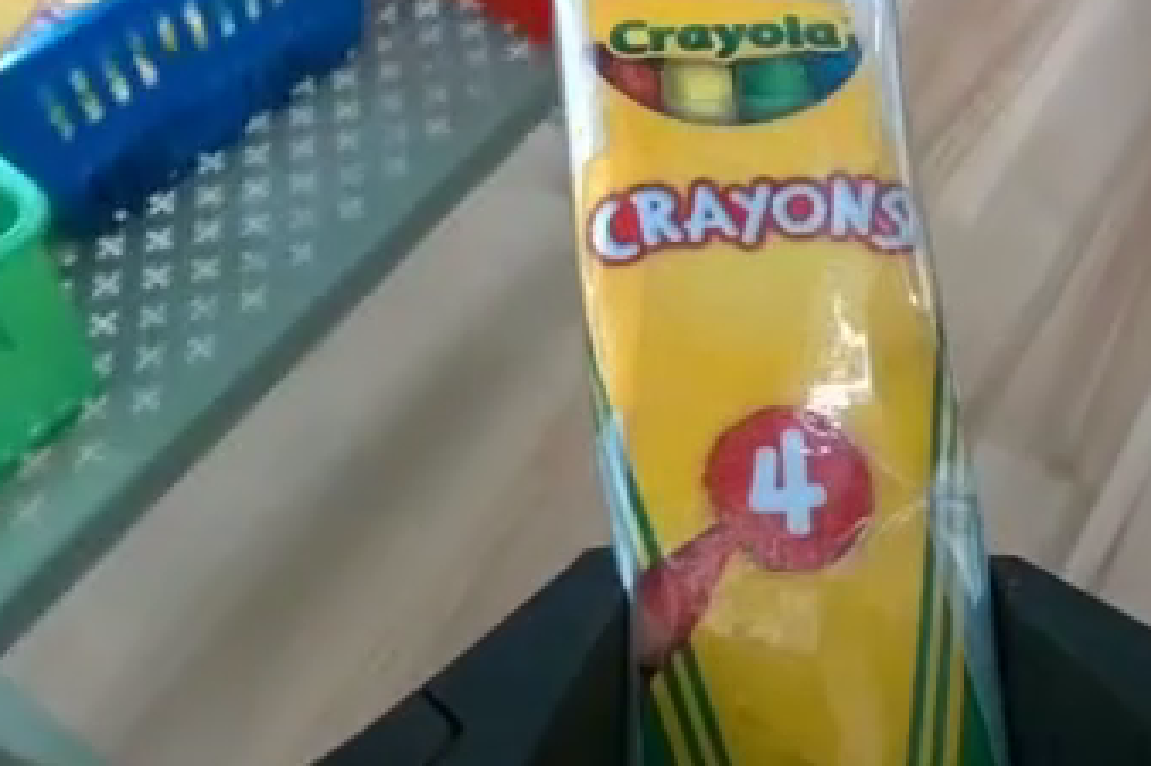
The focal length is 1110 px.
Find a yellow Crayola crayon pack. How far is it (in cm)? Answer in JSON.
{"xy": [784, 471], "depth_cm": 9.5}
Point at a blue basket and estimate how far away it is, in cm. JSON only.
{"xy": [134, 83], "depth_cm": 23.8}
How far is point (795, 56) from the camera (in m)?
0.11
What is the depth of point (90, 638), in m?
0.35
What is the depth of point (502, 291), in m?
0.42
